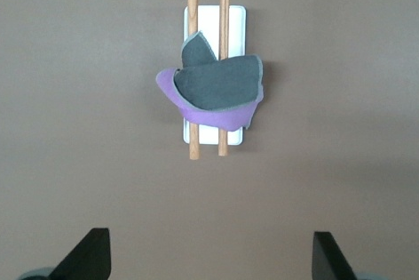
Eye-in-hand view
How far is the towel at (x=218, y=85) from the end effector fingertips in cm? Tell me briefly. Measured from the fingertips, the towel at (x=218, y=85) is 34.2 cm away.
